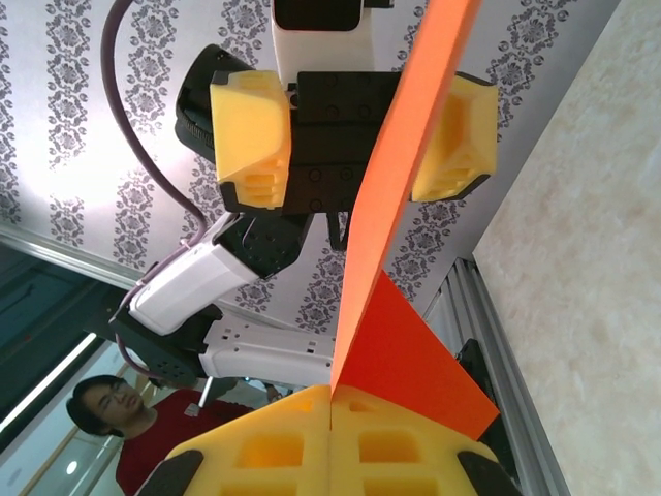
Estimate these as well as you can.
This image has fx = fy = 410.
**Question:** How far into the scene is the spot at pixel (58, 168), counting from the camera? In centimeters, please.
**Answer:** about 75.1 centimeters

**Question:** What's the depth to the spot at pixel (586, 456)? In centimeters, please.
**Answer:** about 30.9 centimeters

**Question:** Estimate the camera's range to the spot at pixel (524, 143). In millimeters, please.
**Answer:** about 636 millimeters

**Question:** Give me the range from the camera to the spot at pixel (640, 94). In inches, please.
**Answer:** about 16.0 inches

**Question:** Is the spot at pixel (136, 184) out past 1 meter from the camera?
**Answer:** nope

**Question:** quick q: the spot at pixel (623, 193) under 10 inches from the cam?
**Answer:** nope

